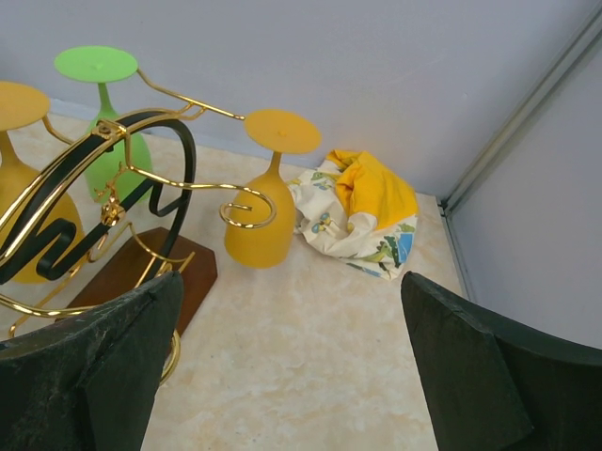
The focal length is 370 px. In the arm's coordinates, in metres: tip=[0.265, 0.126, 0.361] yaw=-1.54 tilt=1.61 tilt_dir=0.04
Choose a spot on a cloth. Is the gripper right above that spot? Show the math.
Cloth: at (356, 209)
Where the gripper would land: below the picture
Offset right in the picture ≈ 0.155 m
Offset up in the picture ≈ 0.325 m
Picture right, in the arm's axes = (cos(yaw), sin(yaw)) = (cos(-1.54), sin(-1.54)) = (0.031, -1.000)
Picture up, in the arm's axes = (-sin(yaw), cos(yaw)) = (1.000, 0.031)
Move = offset right * picture right + offset up * picture up = 0.155 * (0.031, -1.000) + 0.325 * (1.000, 0.031) = (0.330, -0.145) m
New position = tip + move = (0.265, 0.126) + (0.330, -0.145) = (0.595, -0.019) m
Distance to move = sqrt(0.330^2 + (-0.145)^2) = 0.360 m
Lined up (within 0.02 m)? 0.360 >= 0.02, so no
